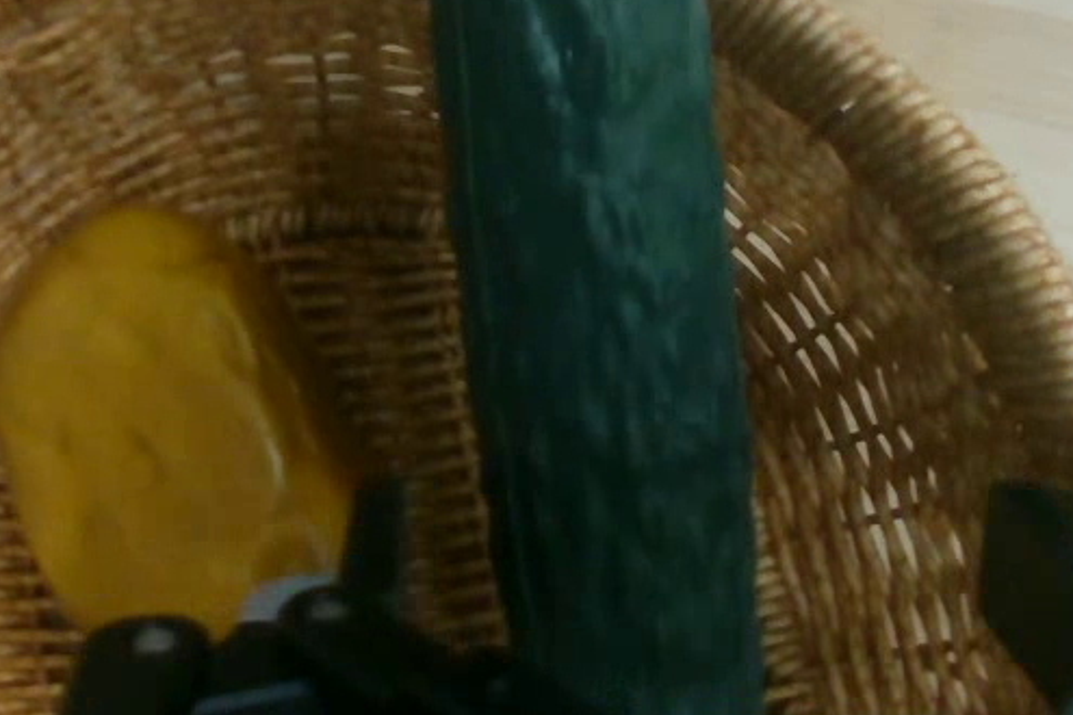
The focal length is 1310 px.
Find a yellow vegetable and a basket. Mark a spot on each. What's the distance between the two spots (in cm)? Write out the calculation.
Yellow vegetable: at (154, 434), depth ≈ 22.4 cm
Basket: at (902, 304), depth ≈ 21.3 cm
Difference in the image plane ≈ 12.6 cm
Depth difference = 22.4 - 21.3 = 1.1 cm
Total distance = √(difference in the image plane² + depth difference²) = √(12.6² + 1.1²) = 12.6 cm
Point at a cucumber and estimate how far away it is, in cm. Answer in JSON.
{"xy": [588, 261], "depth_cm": 16.4}
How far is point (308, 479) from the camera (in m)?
0.223
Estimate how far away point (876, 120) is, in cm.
19.6
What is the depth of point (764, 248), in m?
0.237
